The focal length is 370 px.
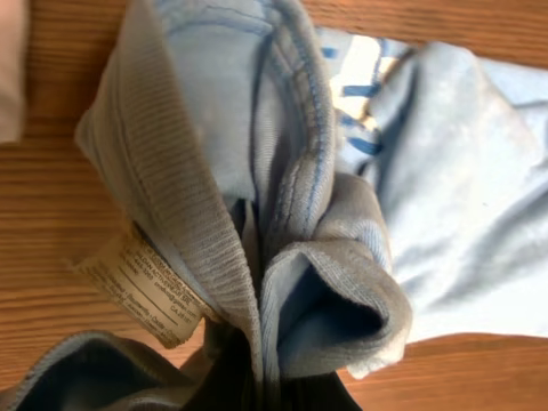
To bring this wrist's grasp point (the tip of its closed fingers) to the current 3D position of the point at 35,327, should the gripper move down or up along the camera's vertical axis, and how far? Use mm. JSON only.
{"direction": "down", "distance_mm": 44}

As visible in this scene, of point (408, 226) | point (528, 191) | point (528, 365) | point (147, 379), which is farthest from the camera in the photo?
point (528, 365)

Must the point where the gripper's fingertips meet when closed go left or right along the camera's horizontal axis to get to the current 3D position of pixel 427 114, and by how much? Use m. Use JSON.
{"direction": "right", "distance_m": 0.099}

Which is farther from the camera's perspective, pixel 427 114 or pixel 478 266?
pixel 478 266

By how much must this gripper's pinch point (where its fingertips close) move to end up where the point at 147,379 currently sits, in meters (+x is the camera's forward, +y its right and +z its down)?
(0.002, -0.032, 0.012)

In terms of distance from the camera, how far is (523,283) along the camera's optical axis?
28.5 centimetres

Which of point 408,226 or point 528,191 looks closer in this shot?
point 408,226

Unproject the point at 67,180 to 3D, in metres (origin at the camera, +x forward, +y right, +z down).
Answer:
(0.216, -0.121, -0.014)

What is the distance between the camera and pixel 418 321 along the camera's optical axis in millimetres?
278

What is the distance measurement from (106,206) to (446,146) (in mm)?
219

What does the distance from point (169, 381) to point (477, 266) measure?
26.2 centimetres

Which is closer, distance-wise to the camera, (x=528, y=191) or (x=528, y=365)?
(x=528, y=191)

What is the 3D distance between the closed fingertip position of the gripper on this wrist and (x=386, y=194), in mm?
171

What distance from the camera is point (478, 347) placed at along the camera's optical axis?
1.016 feet

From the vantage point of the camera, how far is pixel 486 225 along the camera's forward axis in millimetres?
277

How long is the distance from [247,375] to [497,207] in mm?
270

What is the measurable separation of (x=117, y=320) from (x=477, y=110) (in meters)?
0.28

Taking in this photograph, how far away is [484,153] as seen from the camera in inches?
10.02

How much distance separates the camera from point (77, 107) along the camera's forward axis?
206 mm

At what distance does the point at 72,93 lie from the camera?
0.668 ft

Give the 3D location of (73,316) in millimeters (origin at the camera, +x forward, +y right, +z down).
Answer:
(239, -130, 72)

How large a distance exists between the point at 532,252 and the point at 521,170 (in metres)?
0.07

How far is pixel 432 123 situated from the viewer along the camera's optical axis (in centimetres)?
23.7

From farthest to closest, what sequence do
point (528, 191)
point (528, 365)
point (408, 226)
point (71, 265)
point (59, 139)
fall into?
1. point (528, 365)
2. point (528, 191)
3. point (408, 226)
4. point (71, 265)
5. point (59, 139)

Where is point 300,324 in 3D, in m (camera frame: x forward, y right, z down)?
(0.083, 0.006, 0.027)

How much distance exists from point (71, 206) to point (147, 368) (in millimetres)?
158

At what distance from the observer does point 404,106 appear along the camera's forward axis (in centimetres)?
23.6
